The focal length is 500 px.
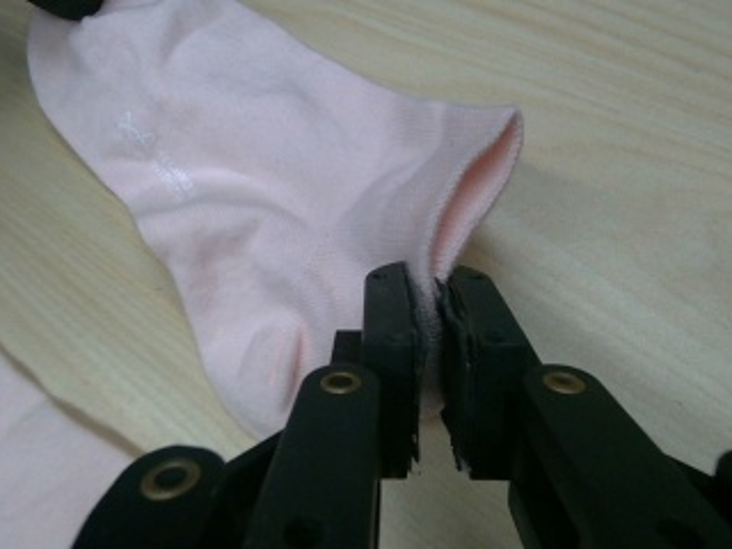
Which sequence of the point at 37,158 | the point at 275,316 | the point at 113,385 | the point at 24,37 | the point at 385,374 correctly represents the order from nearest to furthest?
1. the point at 385,374
2. the point at 275,316
3. the point at 113,385
4. the point at 37,158
5. the point at 24,37

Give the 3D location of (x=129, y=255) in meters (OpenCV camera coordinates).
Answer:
(-0.070, -0.006, 0.148)

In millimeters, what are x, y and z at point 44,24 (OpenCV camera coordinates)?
(-114, -89, 179)

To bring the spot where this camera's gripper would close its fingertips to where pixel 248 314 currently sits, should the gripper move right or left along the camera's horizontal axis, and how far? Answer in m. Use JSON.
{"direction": "left", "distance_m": 0.039}

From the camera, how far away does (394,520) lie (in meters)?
0.111

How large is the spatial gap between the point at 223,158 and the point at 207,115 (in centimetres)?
1.8

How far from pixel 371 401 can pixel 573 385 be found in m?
0.028

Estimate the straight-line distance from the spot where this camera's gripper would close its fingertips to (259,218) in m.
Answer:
0.047

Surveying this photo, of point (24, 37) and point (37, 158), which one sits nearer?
point (37, 158)

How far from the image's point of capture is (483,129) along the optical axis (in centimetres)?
12.0

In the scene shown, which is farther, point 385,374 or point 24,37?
point 24,37

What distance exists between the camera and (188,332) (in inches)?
5.04

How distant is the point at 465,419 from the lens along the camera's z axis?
75mm

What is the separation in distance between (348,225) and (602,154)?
72mm

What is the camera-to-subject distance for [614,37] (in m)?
0.143

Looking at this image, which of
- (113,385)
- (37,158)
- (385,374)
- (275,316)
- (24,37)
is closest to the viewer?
(385,374)

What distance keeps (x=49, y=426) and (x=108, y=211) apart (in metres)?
0.063

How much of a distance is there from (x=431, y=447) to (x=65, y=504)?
0.312 feet

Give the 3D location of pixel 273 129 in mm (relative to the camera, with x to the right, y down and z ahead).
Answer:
(-26, -41, 142)

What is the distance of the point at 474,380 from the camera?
0.072 metres

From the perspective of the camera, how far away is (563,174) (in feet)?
0.430

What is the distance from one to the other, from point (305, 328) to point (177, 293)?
0.045 meters

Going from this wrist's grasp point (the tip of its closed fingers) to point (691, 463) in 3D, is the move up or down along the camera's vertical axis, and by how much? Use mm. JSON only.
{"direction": "down", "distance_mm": 34}

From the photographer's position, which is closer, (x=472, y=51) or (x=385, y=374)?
(x=385, y=374)

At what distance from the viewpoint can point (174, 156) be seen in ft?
0.496

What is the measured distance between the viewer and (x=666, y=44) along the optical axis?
0.139 m

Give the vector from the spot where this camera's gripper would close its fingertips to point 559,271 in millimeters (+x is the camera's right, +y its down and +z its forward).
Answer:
(36, -7, 11)
